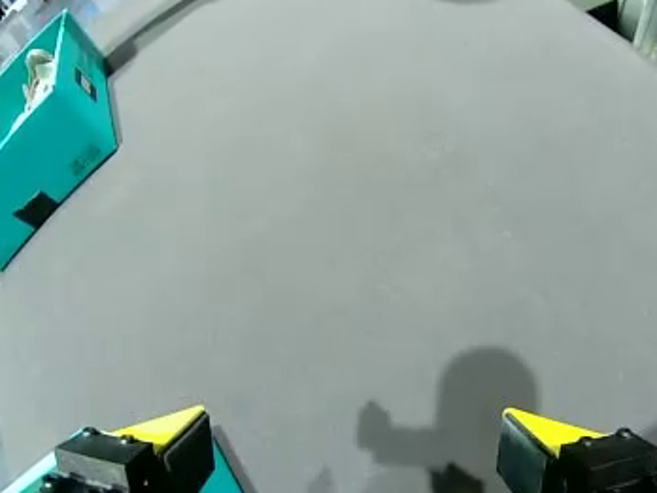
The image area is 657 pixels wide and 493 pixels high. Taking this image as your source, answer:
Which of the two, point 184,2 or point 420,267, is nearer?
point 420,267

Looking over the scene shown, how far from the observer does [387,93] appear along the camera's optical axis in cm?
39.1

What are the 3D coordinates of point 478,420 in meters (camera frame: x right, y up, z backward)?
(0.104, -0.123, -0.249)

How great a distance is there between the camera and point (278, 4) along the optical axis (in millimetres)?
529

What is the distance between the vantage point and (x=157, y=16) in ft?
2.153

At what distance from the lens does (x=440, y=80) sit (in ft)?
1.248

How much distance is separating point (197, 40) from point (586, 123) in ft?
1.811

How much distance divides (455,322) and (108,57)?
2.565 feet

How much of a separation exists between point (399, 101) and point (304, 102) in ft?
0.337

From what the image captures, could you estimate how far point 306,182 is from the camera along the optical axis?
371mm

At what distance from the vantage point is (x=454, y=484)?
0.771 ft

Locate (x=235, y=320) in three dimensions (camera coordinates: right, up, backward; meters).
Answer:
(-0.081, -0.062, -0.334)

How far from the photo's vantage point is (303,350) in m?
0.307

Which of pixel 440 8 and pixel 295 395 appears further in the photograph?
pixel 440 8

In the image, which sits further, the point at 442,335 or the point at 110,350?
the point at 110,350

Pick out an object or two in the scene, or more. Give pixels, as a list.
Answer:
- shoebox [38, 152]

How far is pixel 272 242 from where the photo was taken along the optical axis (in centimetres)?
35.5

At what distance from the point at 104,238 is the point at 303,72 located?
0.304 meters
